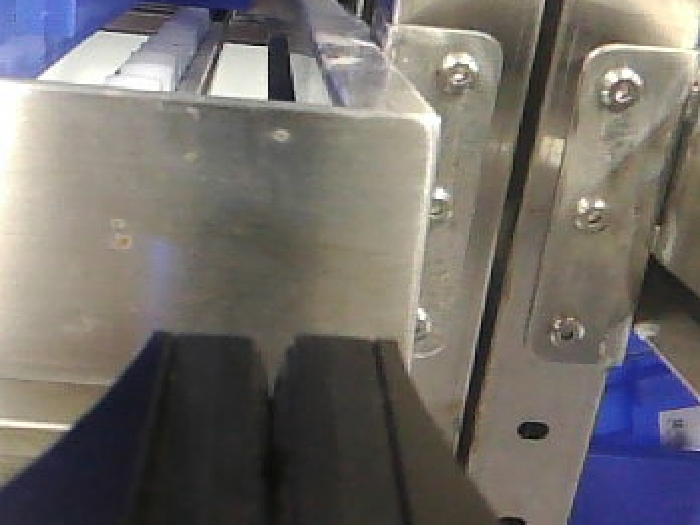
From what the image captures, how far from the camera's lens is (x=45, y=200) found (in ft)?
0.66

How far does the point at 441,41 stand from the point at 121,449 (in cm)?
27.3

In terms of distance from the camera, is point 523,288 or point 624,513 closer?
point 523,288

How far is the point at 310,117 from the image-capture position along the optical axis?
19.9cm

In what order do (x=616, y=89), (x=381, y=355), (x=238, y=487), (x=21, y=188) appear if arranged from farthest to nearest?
1. (x=616, y=89)
2. (x=21, y=188)
3. (x=381, y=355)
4. (x=238, y=487)

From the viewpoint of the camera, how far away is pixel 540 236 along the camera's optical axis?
36.6cm

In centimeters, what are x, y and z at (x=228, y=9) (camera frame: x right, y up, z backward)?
(-8.3, 17.4, -66.6)

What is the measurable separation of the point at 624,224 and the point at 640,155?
0.03 meters

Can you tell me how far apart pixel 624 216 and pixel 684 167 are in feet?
0.08

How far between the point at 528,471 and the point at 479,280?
0.284 feet

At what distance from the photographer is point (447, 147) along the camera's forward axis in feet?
1.20

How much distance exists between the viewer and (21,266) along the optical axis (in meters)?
0.21

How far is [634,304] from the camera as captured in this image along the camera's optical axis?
36.9 centimetres

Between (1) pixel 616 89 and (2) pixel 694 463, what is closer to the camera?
(1) pixel 616 89

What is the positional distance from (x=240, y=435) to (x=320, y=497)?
0.038 ft

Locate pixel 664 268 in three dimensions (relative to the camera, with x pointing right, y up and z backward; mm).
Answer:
(111, -2, -370)

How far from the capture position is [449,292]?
0.39 metres

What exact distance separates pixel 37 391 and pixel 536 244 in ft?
0.68

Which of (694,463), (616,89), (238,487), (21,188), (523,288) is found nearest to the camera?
(238,487)

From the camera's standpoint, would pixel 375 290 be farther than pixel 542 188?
No

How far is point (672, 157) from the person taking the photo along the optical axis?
0.34 meters

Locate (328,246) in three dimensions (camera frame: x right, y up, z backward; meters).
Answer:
(-0.005, 0.004, -0.217)

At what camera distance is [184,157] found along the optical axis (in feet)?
0.66
